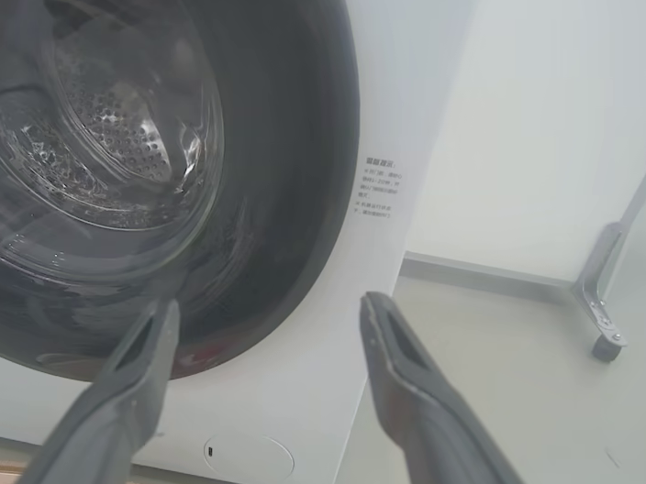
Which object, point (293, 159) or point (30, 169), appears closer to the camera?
point (293, 159)

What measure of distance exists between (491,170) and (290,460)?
0.663 metres

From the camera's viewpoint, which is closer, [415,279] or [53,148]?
[53,148]

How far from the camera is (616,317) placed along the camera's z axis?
989 mm

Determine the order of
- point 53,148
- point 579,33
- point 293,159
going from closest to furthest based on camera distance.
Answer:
point 293,159 < point 53,148 < point 579,33

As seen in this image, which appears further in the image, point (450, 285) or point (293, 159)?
point (450, 285)

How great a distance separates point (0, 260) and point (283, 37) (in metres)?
0.335

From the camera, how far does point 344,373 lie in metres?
0.424

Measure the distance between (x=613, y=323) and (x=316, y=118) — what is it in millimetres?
897

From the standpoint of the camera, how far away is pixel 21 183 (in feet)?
1.290

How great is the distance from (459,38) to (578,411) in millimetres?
693

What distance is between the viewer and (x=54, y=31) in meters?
0.329

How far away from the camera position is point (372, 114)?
31.0cm

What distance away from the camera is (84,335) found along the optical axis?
1.289 feet

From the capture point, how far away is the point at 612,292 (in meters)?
1.067

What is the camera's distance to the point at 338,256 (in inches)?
14.21

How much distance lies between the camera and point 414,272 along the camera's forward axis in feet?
3.416

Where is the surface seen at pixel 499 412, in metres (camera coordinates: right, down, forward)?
(0.277, 0.270, 0.739)

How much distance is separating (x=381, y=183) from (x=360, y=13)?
11.0 cm

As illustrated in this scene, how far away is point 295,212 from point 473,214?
734mm

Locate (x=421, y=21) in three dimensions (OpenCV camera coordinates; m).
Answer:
(0.057, -0.130, 0.284)

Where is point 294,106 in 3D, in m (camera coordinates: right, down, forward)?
(-0.017, -0.078, 0.265)

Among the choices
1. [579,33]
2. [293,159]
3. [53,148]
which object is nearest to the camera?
[293,159]
